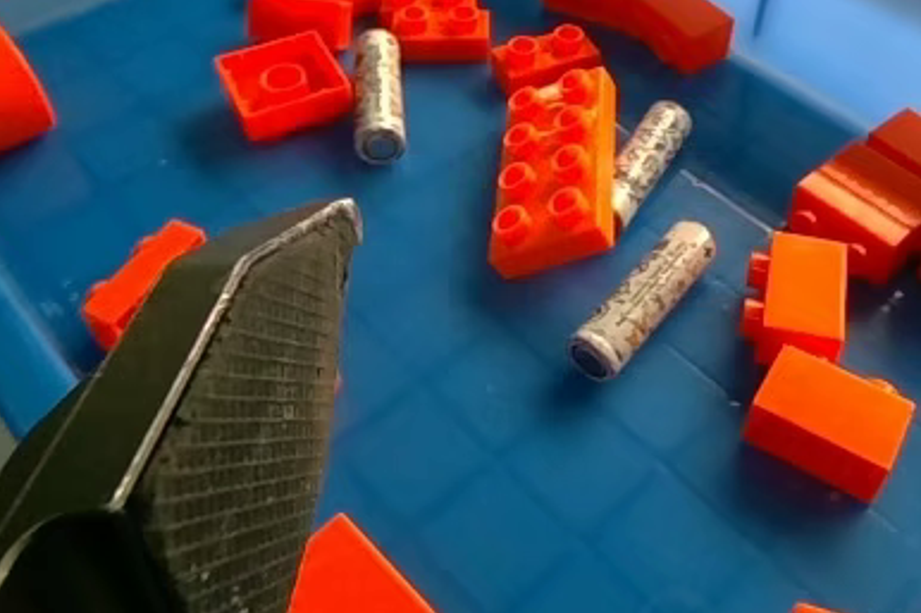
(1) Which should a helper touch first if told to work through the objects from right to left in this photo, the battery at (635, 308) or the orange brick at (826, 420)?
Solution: The orange brick.
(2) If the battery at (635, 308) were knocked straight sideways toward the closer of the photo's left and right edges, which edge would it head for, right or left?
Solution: Right.
